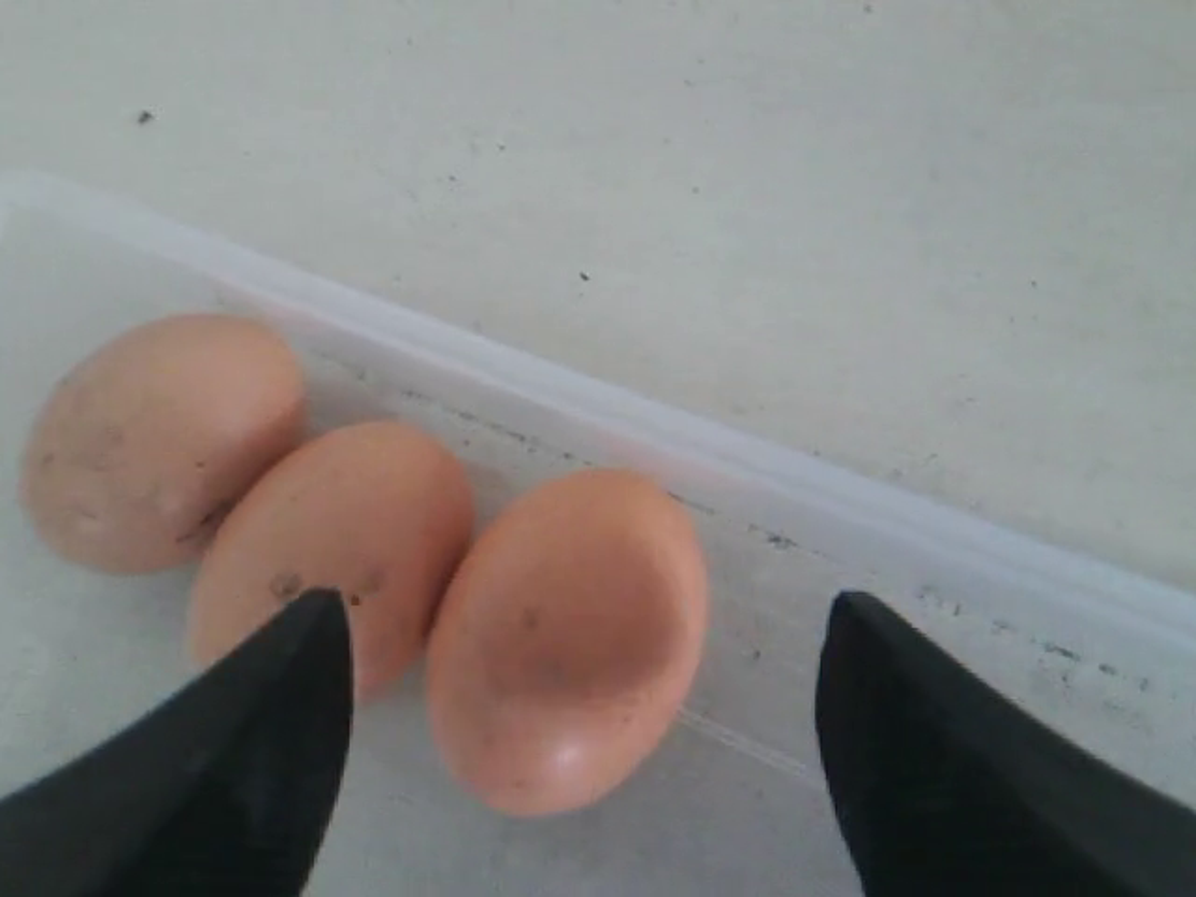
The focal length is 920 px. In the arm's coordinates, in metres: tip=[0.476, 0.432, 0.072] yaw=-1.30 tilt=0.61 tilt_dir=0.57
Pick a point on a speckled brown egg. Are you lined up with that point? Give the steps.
Speckled brown egg: at (363, 514)
Going straight down, the gripper lands at: (617, 648)
Gap right in the image: about -0.043 m
Gap up in the image: about 0.021 m
Image right, in the arm's axes = (cos(yaw), sin(yaw)) = (cos(-1.30), sin(-1.30)) = (0.267, -0.964)
Image up, in the arm's axes = (-sin(yaw), cos(yaw)) = (0.964, 0.267)
Move = gap right * image right + gap up * image up = -0.043 * (0.267, -0.964) + 0.021 * (0.964, 0.267) = (0.009, 0.047) m
Target = tip + move = (0.476, 0.432) + (0.009, 0.047) = (0.485, 0.479) m
Length of the move = sqrt(0.009^2 + 0.047^2) = 0.048 m
Lined up (within 0.02 m)? 0.048 >= 0.02, so no
